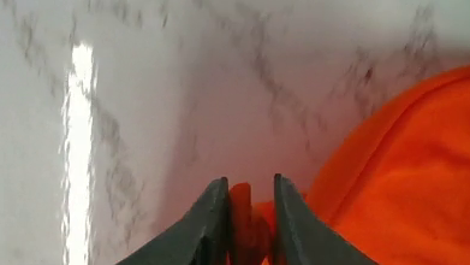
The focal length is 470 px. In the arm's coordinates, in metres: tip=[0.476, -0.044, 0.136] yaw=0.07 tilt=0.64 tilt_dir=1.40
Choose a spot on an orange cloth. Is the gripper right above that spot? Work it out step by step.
Orange cloth: pixel (250, 224)
Going straight down, the gripper lands at: (249, 185)
Error right in the picture ≈ -0.004 m
Error up in the picture ≈ -0.001 m
Picture right, in the arm's axes = (cos(yaw), sin(yaw)) = (cos(0.07), sin(0.07)) = (0.998, 0.070)
Picture up, in the arm's axes = (-sin(yaw), cos(yaw)) = (-0.070, 0.998)
Move = error right × picture right + error up × picture up = -0.004 × (0.998, 0.070) + (-0.001) × (-0.070, 0.998) = (-0.004, -0.001) m
Goal = tip + move = (0.476, -0.044) + (-0.004, -0.001) = (0.472, -0.045) m
Length of the move = √((-0.004)² + (-0.001)²) = 0.004 m
Lined up (within 0.02 m)? 0.004 < 0.02, so yes
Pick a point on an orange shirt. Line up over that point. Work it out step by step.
Orange shirt: pixel (464, 186)
Going straight down, the gripper lands at: (249, 185)
Error right in the picture ≈ 0.153 m
Error up in the picture ≈ -0.054 m
Picture right, in the arm's axes = (cos(yaw), sin(yaw)) = (cos(0.07), sin(0.07)) = (0.998, 0.070)
Picture up, in the arm's axes = (-sin(yaw), cos(yaw)) = (-0.070, 0.998)
Move = error right × picture right + error up × picture up = 0.153 × (0.998, 0.070) + (-0.054) × (-0.070, 0.998) = (0.156, -0.043) m
Goal = tip + move = (0.476, -0.044) + (0.156, -0.043) = (0.632, -0.087) m
Length of the move = √(0.156² + (-0.043)²) = 0.162 m
Lined up before the move (within 0.02 m)? 0.162 ≥ 0.02, so no
